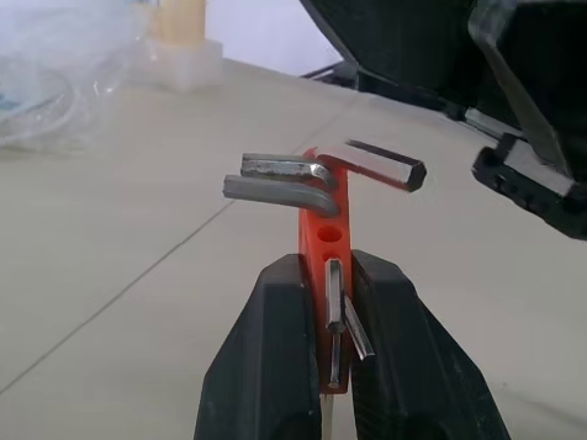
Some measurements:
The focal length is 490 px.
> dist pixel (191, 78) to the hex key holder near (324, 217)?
That's roughly 0.628 meters.
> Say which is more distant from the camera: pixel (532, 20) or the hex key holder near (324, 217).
The hex key holder near (324, 217), I'd say.
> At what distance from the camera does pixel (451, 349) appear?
The depth is 0.068 meters.
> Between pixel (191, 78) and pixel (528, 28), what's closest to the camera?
It looks like pixel (528, 28) is nearer.
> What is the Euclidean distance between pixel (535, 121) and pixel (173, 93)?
About 0.623 meters, straight-line.
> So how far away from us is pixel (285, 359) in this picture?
About 0.064 meters.
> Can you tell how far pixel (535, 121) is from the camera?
Estimated at 0.076 meters.
